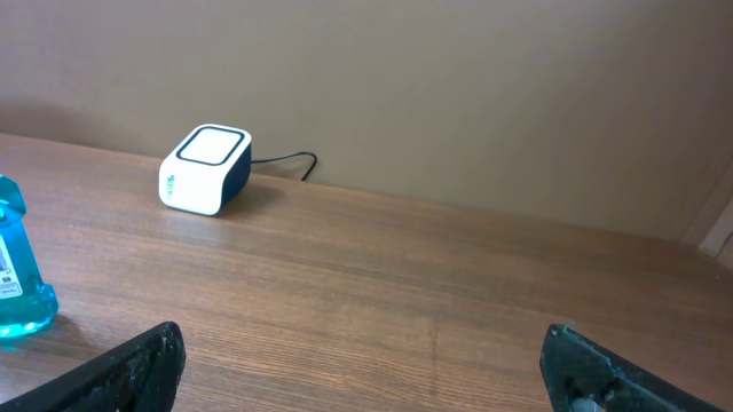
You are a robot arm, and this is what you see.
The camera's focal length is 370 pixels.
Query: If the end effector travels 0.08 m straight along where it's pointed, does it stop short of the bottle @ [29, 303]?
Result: Yes
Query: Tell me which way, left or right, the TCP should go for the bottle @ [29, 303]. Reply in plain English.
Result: For the bottle @ [29, 303], it's left.
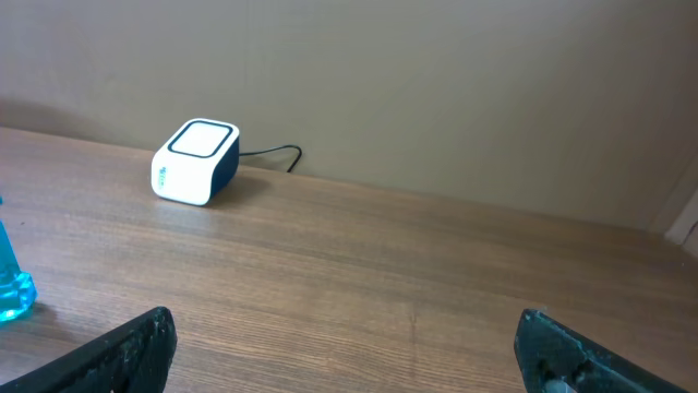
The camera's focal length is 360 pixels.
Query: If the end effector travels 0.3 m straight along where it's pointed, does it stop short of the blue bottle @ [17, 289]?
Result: No
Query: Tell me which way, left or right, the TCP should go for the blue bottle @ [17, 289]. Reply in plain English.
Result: For the blue bottle @ [17, 289], it's left.
